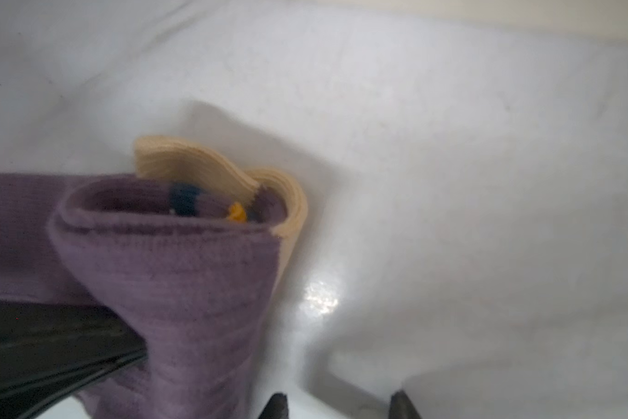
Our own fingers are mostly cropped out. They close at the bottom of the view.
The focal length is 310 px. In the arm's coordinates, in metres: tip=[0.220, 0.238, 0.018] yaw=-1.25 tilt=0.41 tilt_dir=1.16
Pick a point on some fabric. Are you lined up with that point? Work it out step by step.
Fabric: at (85, 240)
Going straight down, the gripper lands at: (340, 395)
Gap right in the picture ~ -0.049 m
Gap up in the picture ~ 0.053 m
Picture right, in the arm's axes = (cos(yaw), sin(yaw)) = (cos(-1.25), sin(-1.25)) = (0.315, -0.949)
Picture up, in the arm's axes = (-sin(yaw), cos(yaw)) = (0.949, 0.315)
Move = gap right * picture right + gap up * picture up = -0.049 * (0.315, -0.949) + 0.053 * (0.949, 0.315) = (0.035, 0.063) m
New position = tip + move = (0.220, 0.238) + (0.035, 0.063) = (0.255, 0.301) m
Length of the move = sqrt(0.035**2 + 0.063**2) = 0.072 m
Lined up (within 0.02 m)? 0.072 >= 0.02, so no
